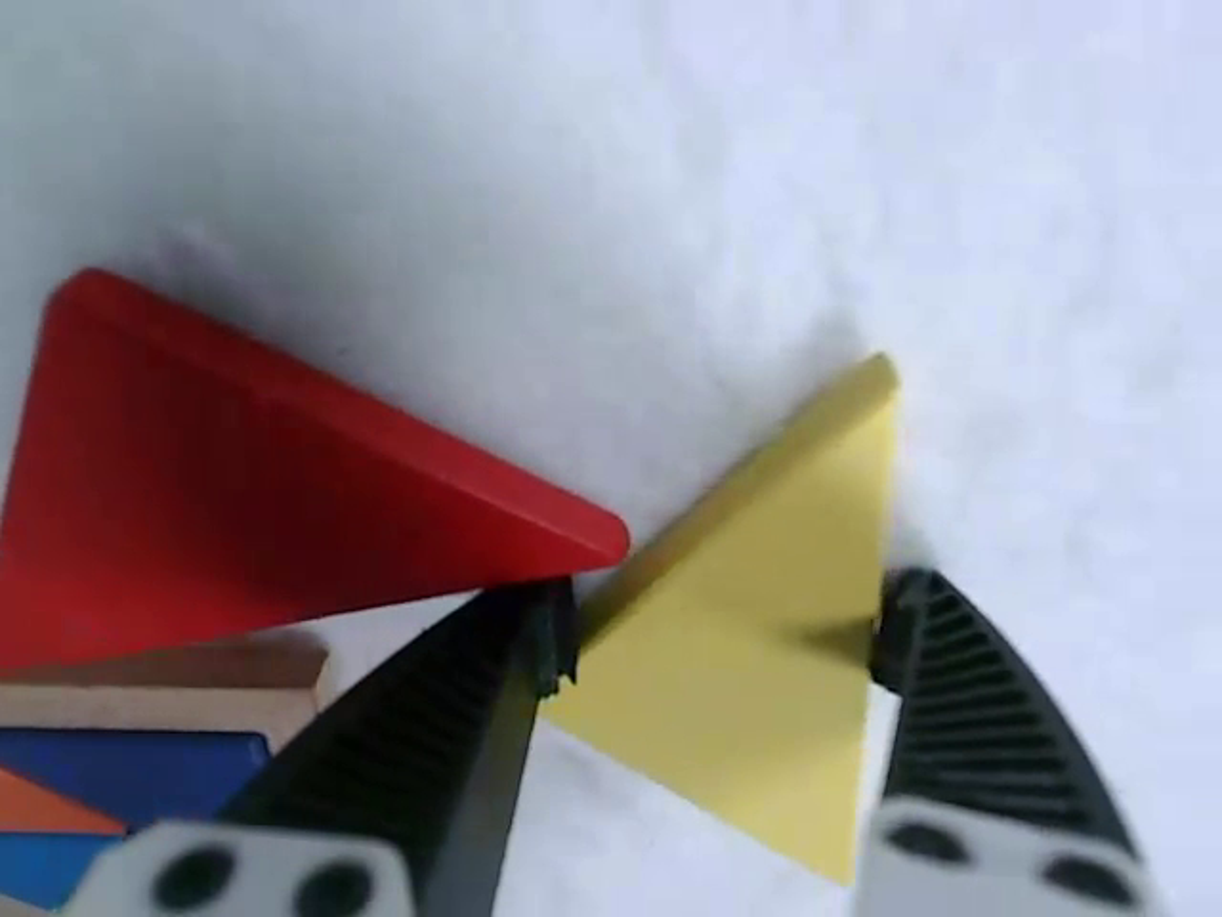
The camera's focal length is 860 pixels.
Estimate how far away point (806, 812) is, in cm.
13.6
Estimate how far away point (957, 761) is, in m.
0.087
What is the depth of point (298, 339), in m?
0.099
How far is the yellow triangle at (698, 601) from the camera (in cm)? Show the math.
True size ≈ 3.6 cm
Endpoints: (599, 591), (871, 619)
Size in the image = √((871 - 599)² + (619 - 591)²) = 273 px
Depth = focal length · true size / size in the image = 860 · 3.6 / 273 = 11.3 cm
